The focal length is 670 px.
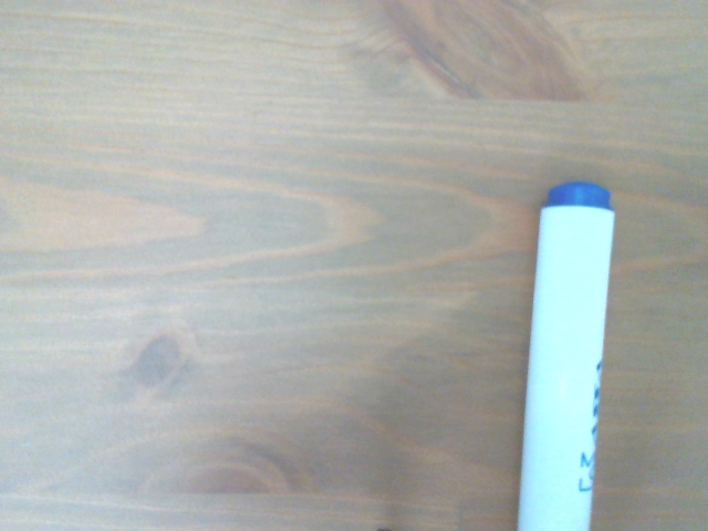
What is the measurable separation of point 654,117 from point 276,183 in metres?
0.088

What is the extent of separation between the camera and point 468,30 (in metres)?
0.155

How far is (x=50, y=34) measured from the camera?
0.150 meters

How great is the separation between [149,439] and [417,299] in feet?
0.219

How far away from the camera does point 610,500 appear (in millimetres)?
153

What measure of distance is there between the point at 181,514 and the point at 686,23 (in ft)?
0.524

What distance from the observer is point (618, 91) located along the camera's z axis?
0.156 meters

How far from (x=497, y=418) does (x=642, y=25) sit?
0.097 meters

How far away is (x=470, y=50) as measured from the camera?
15.5cm

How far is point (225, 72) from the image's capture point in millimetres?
152

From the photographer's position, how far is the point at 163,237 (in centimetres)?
15.0

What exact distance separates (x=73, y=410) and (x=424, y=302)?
8.1cm

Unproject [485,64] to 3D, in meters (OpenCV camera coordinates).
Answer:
(0.030, -0.045, 0.155)

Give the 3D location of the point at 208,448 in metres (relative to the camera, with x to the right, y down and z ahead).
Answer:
(-0.032, 0.042, 0.149)

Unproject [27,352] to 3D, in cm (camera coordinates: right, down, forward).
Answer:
(-7.1, 2.0, 14.7)

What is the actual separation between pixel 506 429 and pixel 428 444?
0.018 m

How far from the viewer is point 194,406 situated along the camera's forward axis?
0.489ft

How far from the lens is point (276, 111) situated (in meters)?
0.152
